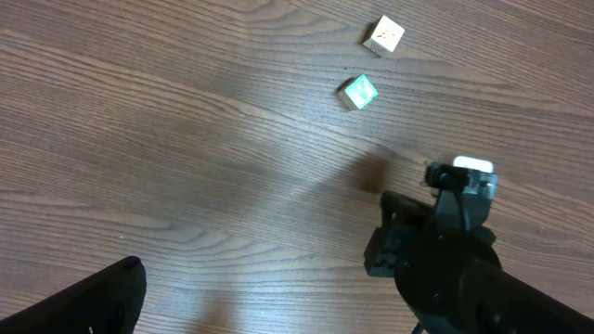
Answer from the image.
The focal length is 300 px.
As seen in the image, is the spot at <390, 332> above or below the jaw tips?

Below

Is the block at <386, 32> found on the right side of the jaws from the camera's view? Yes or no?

Yes

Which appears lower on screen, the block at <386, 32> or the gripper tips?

The gripper tips

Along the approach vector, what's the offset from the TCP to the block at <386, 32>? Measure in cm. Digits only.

29.8

